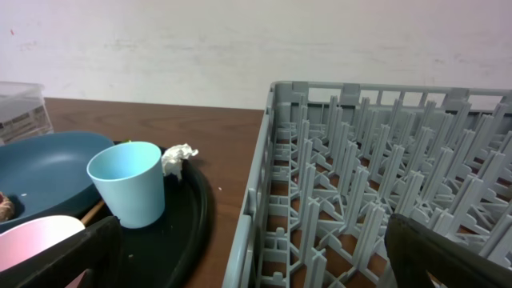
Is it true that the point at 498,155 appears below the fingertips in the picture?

No.

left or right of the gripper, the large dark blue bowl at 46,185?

It's left for the large dark blue bowl at 46,185.

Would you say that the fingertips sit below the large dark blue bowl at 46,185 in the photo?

Yes.

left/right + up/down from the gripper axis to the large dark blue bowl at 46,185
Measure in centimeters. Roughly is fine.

In gripper coordinates, pointing the fingers straight at the large dark blue bowl at 46,185 calls for a shift of 30cm left and 14cm down.

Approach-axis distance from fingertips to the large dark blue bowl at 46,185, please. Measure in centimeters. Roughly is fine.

It's 24cm.

